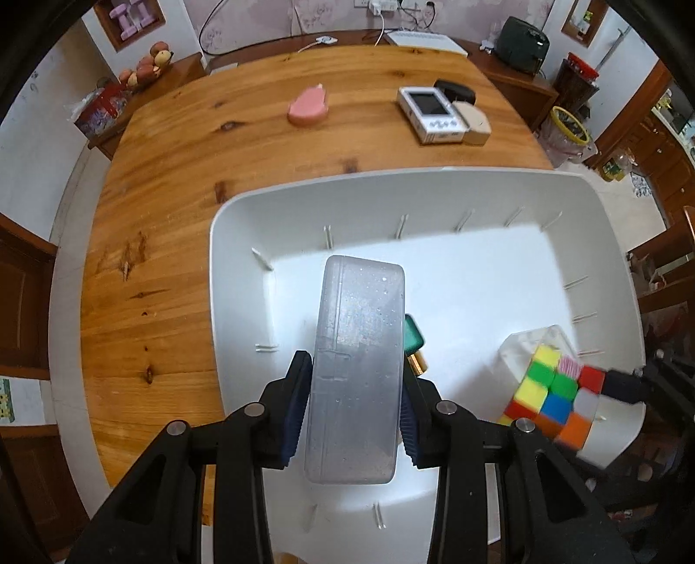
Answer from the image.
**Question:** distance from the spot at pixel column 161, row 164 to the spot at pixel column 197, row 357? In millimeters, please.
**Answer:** approx. 248 mm

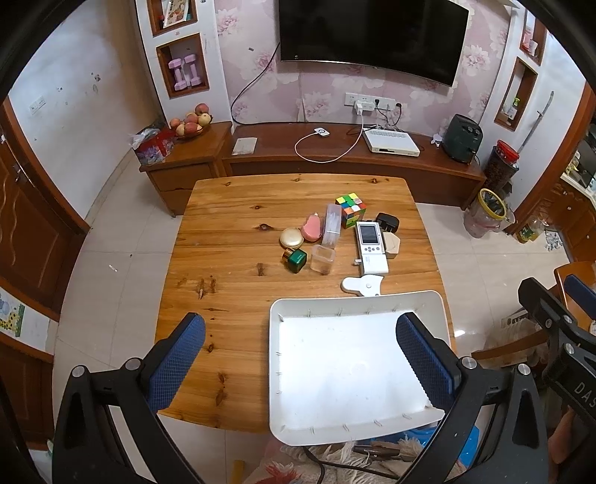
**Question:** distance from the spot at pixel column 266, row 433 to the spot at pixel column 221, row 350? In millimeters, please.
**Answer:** approx. 179 mm

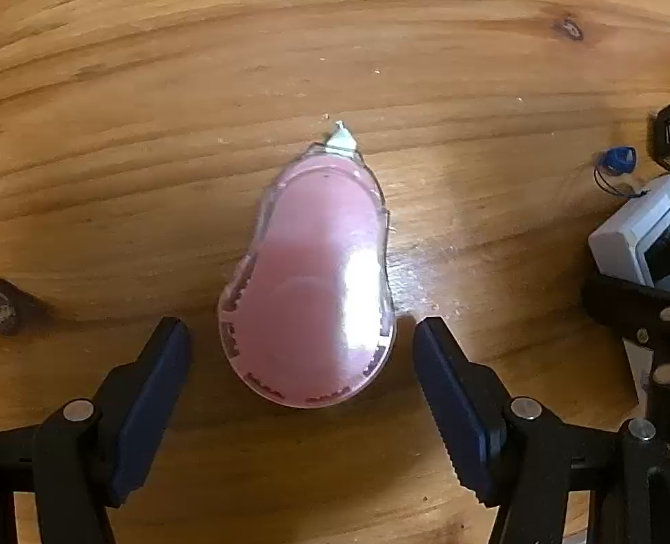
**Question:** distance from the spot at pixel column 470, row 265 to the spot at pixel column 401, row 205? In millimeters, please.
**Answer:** approx. 30 mm

